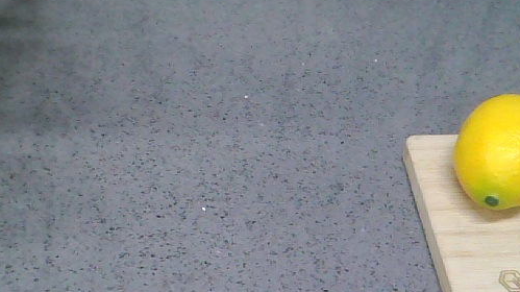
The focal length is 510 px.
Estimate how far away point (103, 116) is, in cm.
43.0
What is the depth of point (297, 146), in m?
0.42
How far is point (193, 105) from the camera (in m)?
0.44
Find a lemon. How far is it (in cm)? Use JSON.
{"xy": [509, 141], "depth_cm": 31.9}
